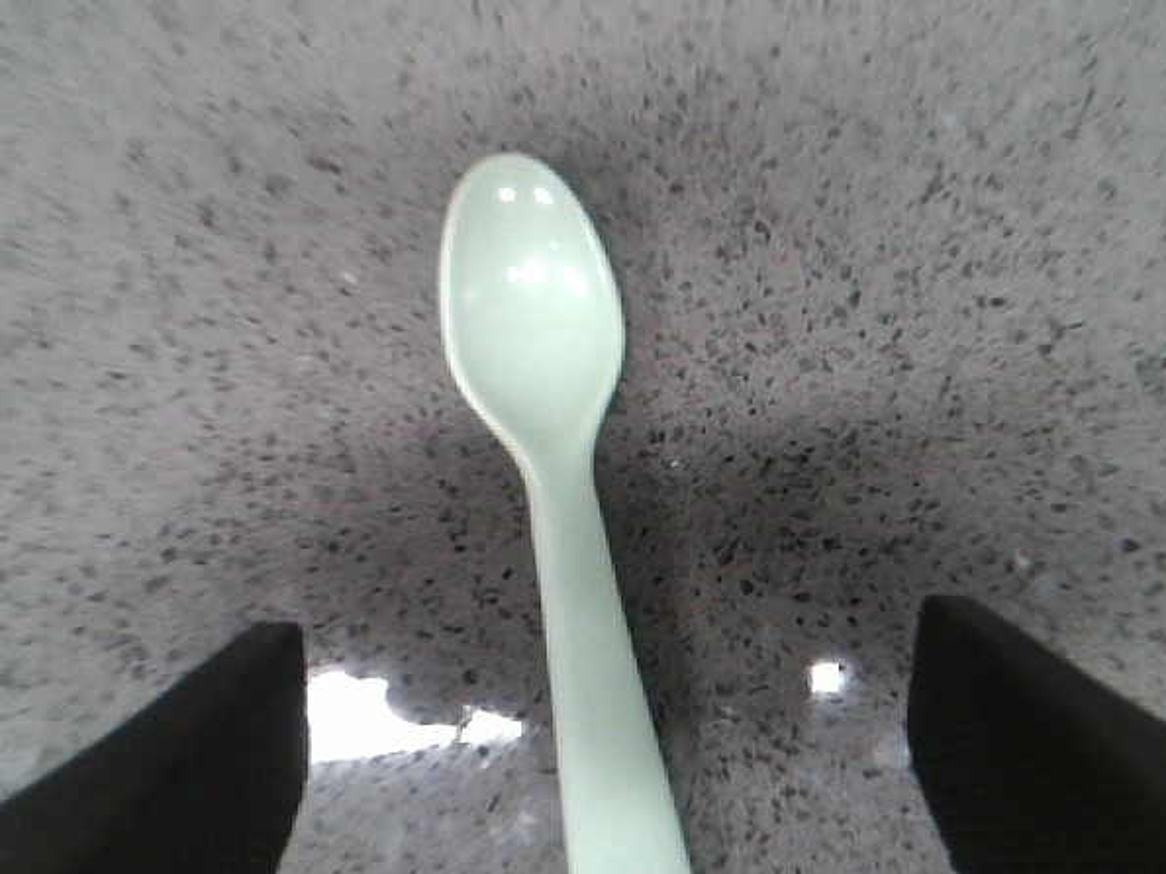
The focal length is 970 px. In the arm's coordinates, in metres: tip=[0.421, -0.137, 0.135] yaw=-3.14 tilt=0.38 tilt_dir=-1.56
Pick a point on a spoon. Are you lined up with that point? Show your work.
Spoon: at (530, 294)
Going straight down, the gripper lands at: (601, 600)
Error right in the image ≈ -0.014 m
Error up in the image ≈ 0.053 m
Image right, in the arm's axes = (cos(yaw), sin(yaw)) = (cos(-3.14), sin(-3.14)) = (-1.000, -0.002)
Image up, in the arm's axes = (-sin(yaw), cos(yaw)) = (0.002, -1.000)
Move = error right · image right + error up · image up = -0.014 · (-1.000, -0.002) + 0.053 · (0.002, -1.000) = (0.014, -0.053) m
Goal = tip + move = (0.421, -0.137) + (0.014, -0.053) = (0.435, -0.190) m
Distance to move = √(0.014² + (-0.053)²) = 0.055 m
Lined up (within 0.02 m)? 0.055 ≥ 0.02, so no
